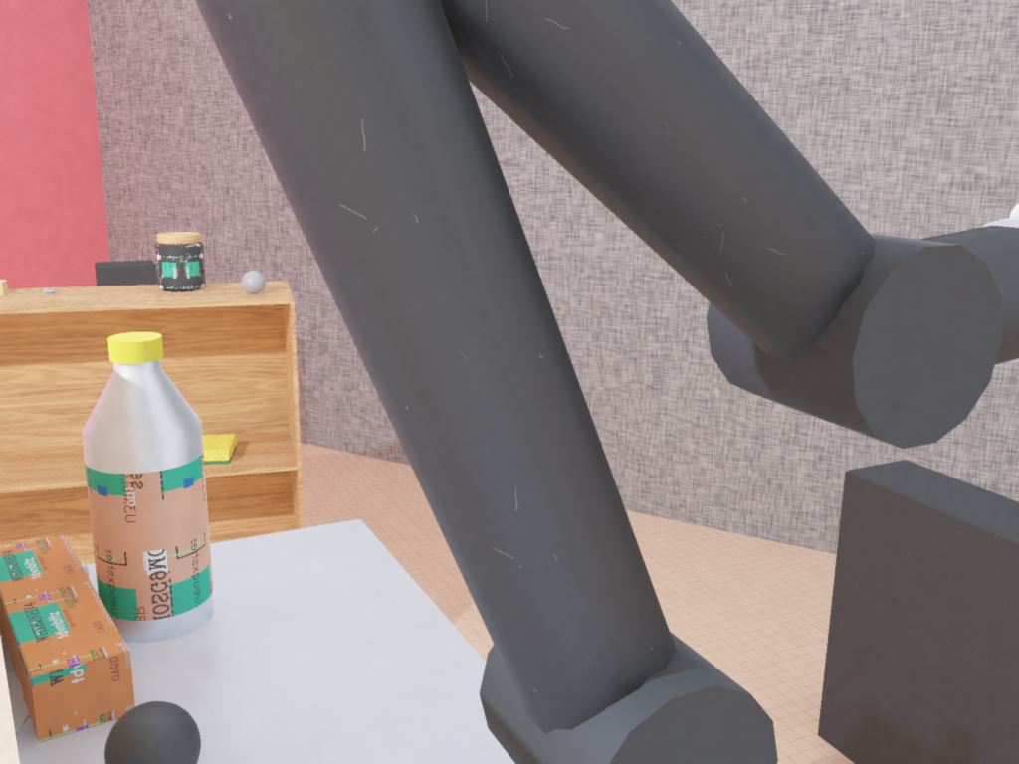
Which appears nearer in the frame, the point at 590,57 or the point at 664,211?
the point at 590,57

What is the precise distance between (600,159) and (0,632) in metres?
0.54

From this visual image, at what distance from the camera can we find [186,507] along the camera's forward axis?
23.24 inches

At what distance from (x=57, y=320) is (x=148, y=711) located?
5.071ft

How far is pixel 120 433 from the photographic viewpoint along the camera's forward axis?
0.56m

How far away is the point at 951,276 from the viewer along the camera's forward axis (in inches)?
11.57

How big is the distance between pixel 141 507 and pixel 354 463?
3.13 m

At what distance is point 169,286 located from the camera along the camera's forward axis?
5.779 ft

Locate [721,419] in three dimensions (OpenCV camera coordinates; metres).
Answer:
(0.658, 0.116, 3.018)

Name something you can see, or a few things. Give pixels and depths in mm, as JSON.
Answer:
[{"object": "box", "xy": [61, 640], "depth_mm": 522}]

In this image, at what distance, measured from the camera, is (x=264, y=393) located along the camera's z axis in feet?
6.42

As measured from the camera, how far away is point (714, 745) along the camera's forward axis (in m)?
0.27

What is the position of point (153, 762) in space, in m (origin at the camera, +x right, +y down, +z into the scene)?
(-0.161, 0.172, 0.439)

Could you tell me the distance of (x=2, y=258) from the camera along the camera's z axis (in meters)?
3.79

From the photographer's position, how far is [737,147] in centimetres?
25.3

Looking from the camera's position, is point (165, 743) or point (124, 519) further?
point (124, 519)

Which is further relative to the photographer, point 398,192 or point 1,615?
point 1,615

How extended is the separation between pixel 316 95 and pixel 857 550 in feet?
6.16
